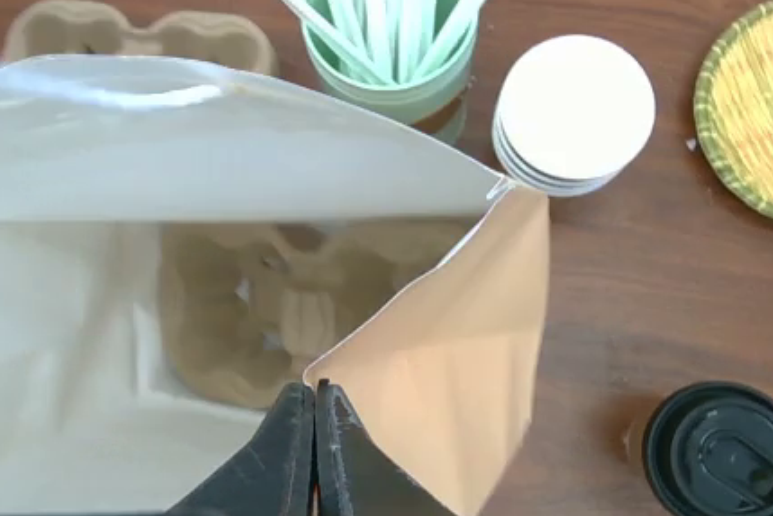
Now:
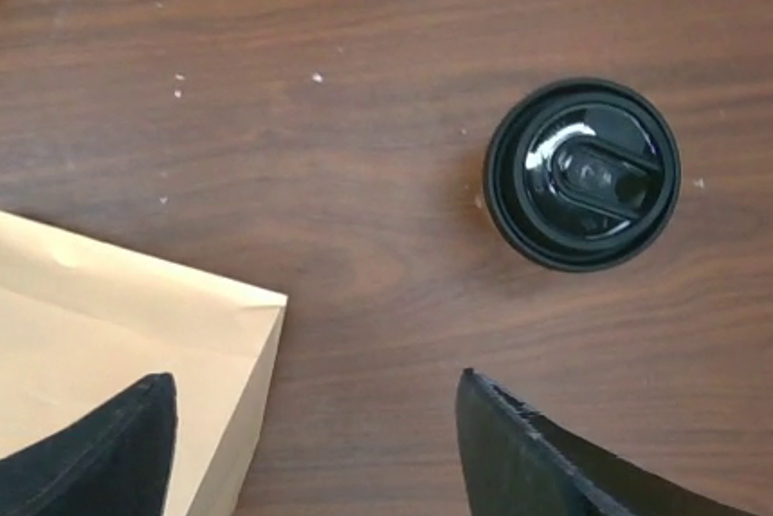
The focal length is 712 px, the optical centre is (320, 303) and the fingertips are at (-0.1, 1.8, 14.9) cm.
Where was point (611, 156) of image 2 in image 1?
[752, 452]
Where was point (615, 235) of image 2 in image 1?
[741, 513]
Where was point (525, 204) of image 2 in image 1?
[674, 467]
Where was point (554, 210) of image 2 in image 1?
[696, 478]
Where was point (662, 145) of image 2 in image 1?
out of view
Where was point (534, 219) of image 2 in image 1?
[678, 480]
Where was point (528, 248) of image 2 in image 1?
[667, 499]
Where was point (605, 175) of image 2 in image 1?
[743, 464]
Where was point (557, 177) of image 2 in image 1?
[704, 454]
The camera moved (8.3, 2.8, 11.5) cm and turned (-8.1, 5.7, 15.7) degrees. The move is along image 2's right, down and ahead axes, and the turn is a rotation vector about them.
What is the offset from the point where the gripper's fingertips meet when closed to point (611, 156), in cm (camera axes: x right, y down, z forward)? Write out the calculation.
Same point in image 1: (752, 452)
Lens distortion: small
Without the rotation = (752, 452) rotated by (8.1, -5.7, -15.7) degrees = (667, 240)
Shift in y = 240 − 156 = 84 px
Pixels from centre = 240 − 303 = -63 px
Depth = (focal length × move down − pixels from centre × move ahead) / shift = (712 × 2.8 − (-63) × 11.5) / 84 = (1993.6 − (-724.5)) / 84 = 2718.1 / 84 = 32.4 cm
Right of the camera = (x − centre x) × depth / focal length = (611 − 320) × 32.4 / 712 = 13.2 cm
Down from the camera = (y − centre y) × depth / focal length = (156 − 303) × 32.4 / 712 = -6.7 cm
Offset = (right, down, depth) − fingertips = (13.2, -6.7, 32.4) − (-0.1, 1.8, 14.9) = (13.3, -8.5, 17.5) cm
Is that point where the fingertips would close? no
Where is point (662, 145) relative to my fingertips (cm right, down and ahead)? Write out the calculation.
Same point in image 1: out of view, so can't triangulate
Estimated depth ≈ 31.0 cm
Right of the camera ≈ 15.0 cm
Down from the camera ≈ -7.0 cm
Offset = (right, down, depth) − fingertips = (15.0, -7.0, 31.0) − (-0.1, 1.8, 14.9) = (15.1, -8.8, 16.1) cm
Is that point where the fingertips would close? no
